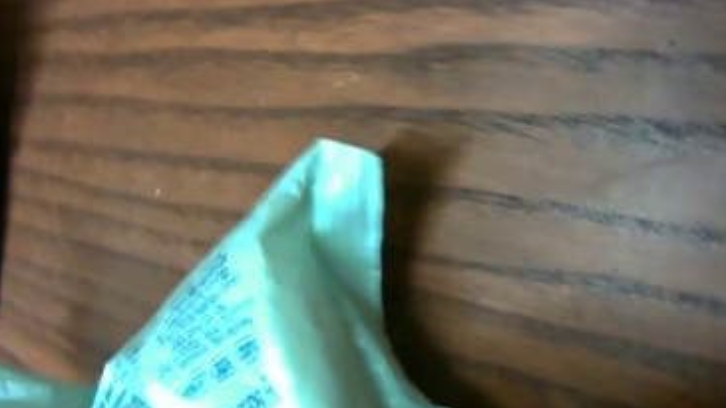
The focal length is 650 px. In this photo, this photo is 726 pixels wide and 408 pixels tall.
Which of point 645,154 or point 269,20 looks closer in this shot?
point 645,154

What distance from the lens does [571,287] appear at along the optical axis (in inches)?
3.53

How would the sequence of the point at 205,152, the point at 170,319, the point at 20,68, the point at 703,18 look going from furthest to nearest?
the point at 20,68
the point at 205,152
the point at 170,319
the point at 703,18

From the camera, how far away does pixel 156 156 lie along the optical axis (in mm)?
134

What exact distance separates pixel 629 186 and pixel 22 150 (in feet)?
0.459

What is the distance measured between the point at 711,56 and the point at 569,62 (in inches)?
0.67

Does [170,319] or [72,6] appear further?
[72,6]

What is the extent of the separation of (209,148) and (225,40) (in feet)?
0.066

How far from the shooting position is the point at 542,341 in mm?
93

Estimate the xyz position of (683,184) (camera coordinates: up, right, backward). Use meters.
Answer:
(0.002, 0.041, -0.080)

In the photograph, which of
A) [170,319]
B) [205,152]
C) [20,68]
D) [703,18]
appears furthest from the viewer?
[20,68]

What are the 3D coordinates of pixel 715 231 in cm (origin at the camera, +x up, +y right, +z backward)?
(-0.3, 4.4, -7.9)

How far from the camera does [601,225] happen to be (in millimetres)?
86

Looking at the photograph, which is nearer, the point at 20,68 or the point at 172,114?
the point at 172,114

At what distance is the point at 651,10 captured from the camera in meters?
0.080

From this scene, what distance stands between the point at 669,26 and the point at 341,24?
49 millimetres

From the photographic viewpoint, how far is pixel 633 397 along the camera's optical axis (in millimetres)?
86

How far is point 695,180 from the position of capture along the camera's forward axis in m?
0.079

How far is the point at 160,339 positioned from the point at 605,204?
0.227ft

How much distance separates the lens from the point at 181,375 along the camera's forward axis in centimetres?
9.6

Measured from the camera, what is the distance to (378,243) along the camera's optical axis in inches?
3.97

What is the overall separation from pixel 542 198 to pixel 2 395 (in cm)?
11.7

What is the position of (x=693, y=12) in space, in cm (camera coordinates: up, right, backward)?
(2.3, 4.0, -7.8)
